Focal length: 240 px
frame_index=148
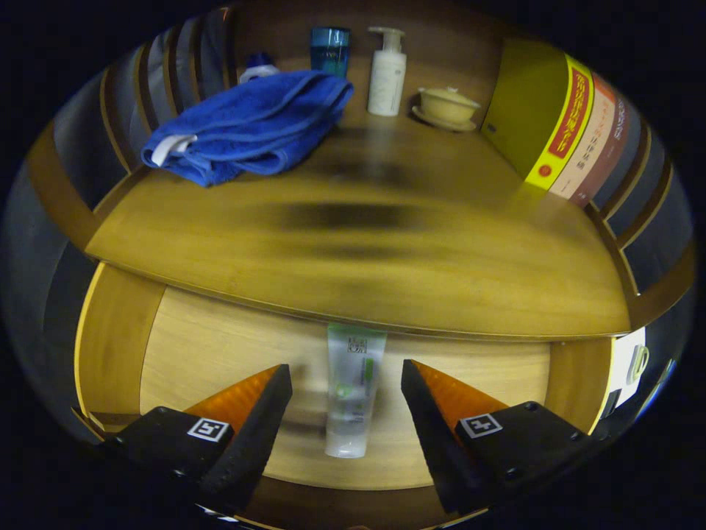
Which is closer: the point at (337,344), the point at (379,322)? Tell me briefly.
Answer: The point at (379,322) sits closer.
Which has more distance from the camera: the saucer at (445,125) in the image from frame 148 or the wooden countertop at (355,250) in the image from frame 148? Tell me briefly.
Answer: That would be the saucer.
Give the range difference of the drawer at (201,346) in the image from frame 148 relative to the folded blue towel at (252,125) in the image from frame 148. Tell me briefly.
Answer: 7.9 cm behind.
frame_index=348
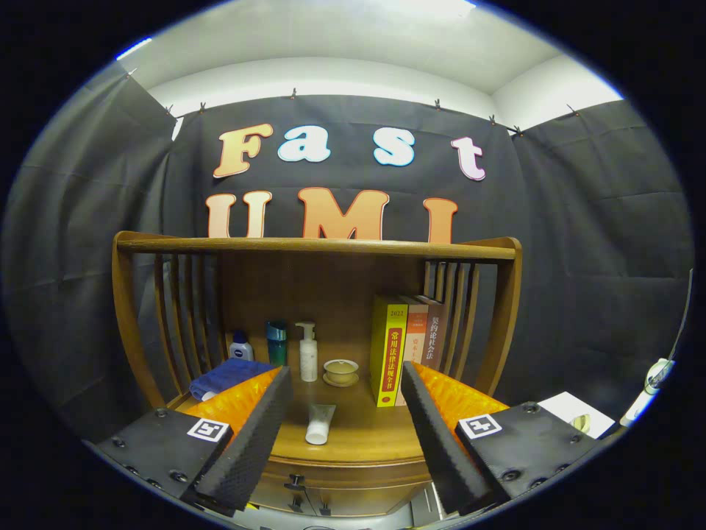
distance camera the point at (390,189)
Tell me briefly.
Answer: Estimated at 85.6 cm.
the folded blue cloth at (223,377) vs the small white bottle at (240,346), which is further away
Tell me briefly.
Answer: Probably the small white bottle.
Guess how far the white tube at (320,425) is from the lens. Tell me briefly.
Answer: The depth is 33.5 cm.
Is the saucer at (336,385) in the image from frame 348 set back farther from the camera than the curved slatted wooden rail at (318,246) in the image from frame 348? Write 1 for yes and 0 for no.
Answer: 1
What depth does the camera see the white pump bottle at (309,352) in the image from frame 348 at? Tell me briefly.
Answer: That's 54.6 cm.
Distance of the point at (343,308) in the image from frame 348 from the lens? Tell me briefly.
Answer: 59.0 cm from the camera.
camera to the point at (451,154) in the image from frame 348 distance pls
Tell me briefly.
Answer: That's 88.1 cm.
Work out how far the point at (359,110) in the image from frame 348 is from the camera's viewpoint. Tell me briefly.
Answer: It's 83.5 cm away.
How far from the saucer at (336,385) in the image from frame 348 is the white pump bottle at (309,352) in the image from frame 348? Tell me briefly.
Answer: 11.7 cm
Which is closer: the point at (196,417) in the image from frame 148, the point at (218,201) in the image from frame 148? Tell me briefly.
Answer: Should be the point at (196,417) in the image from frame 148.
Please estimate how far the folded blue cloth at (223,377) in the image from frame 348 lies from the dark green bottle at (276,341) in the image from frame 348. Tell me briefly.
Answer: I get 16.8 cm.
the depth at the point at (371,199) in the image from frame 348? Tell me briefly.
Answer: 85.4 cm, roughly.
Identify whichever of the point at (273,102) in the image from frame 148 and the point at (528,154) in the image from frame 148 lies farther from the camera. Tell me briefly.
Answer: It's the point at (528,154) in the image from frame 148.
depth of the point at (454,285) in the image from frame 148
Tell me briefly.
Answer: I'd estimate 12.1 cm.
